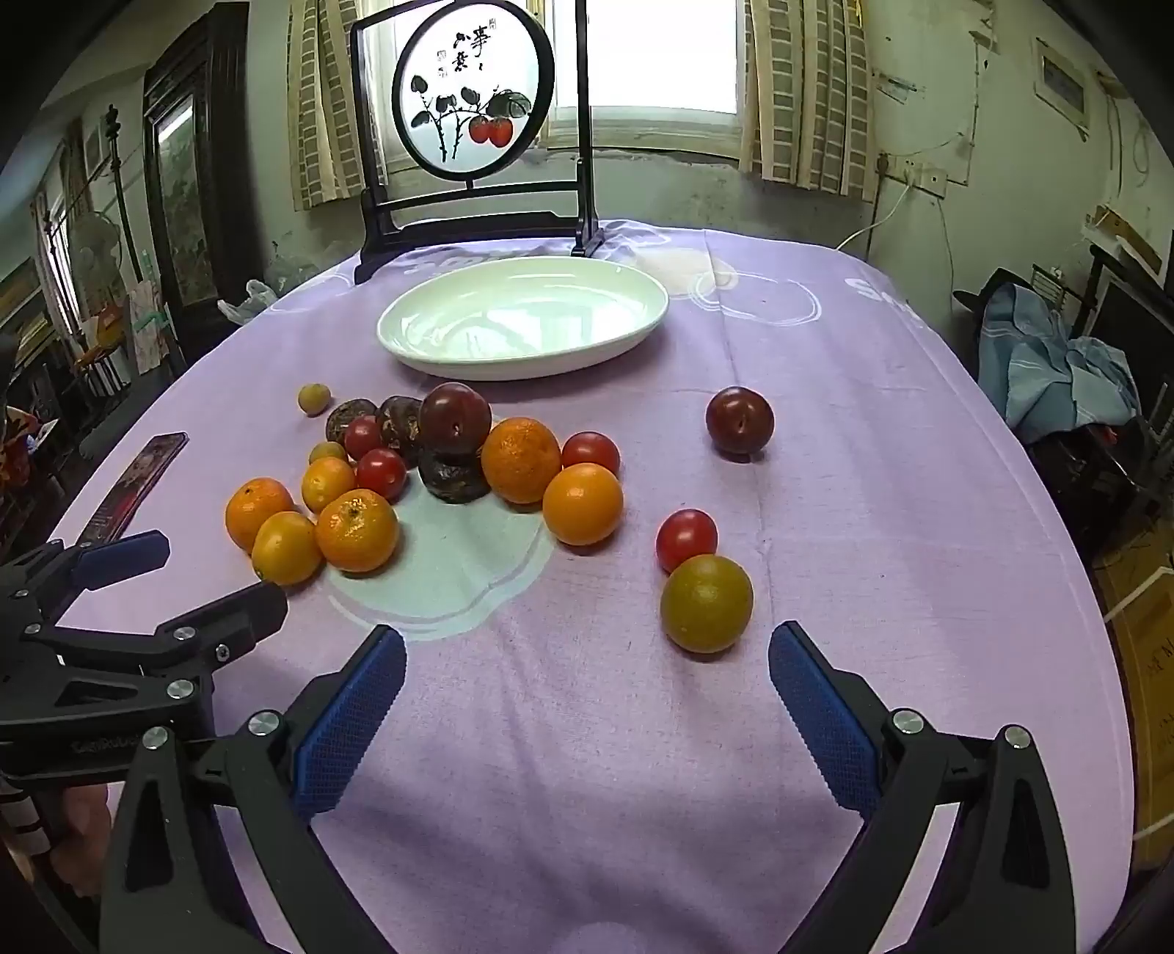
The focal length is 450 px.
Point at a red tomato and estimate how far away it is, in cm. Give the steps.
Position in the image: (687, 540)
Opposite edges: (655, 550), (715, 523)
Span in the image = sqrt((715 - 655)^2 + (550 - 523)^2) = 66 px
True span: about 3.0 cm
Depth = focal length * true span / span in the image = 450 * 3.0 / 66 = 20.5 cm
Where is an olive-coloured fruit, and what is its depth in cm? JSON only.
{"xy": [706, 604], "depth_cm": 16.0}
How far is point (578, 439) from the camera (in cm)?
23.6
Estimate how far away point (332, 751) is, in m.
0.067
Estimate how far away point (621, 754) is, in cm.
14.8
